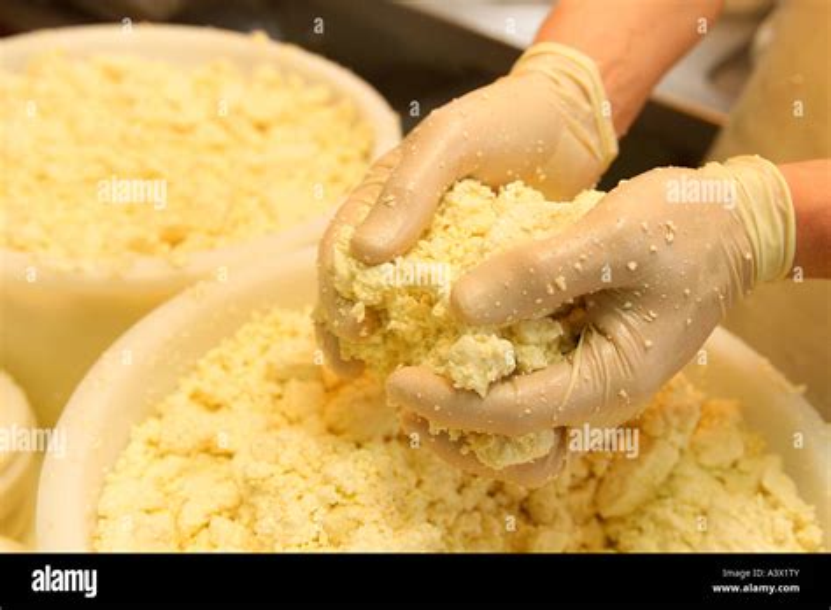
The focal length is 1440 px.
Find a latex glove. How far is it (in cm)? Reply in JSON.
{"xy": [626, 297], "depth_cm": 67.9}
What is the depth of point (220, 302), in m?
0.835
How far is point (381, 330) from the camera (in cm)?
71.4
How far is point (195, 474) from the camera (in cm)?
77.6
